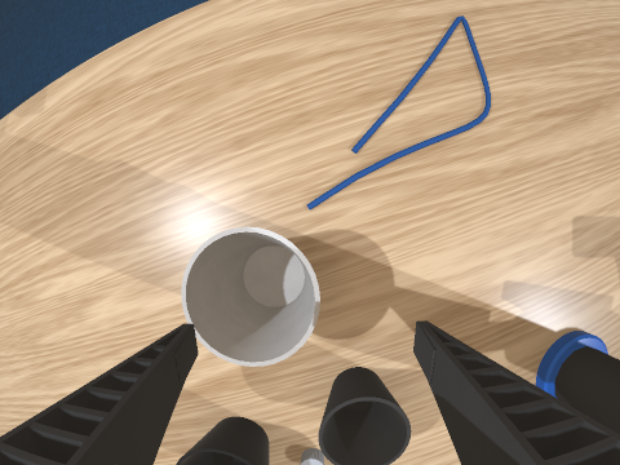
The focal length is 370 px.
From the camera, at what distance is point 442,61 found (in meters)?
0.306

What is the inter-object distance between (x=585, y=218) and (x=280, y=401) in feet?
1.156

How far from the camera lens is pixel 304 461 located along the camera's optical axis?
298 mm

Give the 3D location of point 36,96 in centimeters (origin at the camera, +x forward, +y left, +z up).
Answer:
(33.0, 32.3, 16.0)

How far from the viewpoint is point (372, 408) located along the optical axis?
0.998ft

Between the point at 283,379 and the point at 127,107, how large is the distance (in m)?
0.303

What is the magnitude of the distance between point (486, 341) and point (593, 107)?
0.906 feet

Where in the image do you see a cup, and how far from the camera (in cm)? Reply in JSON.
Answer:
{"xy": [251, 296], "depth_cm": 31.4}

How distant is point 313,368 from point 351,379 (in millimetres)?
48

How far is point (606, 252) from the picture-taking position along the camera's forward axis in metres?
0.299

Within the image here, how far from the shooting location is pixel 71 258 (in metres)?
0.328

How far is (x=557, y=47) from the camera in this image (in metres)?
0.299

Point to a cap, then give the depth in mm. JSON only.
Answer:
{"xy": [311, 457], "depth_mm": 299}

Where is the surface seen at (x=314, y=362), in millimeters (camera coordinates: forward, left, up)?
(316, -4, -116)

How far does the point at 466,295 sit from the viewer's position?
1.010 ft

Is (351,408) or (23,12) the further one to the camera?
(23,12)

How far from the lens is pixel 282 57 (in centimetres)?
31.4

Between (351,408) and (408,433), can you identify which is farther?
(351,408)
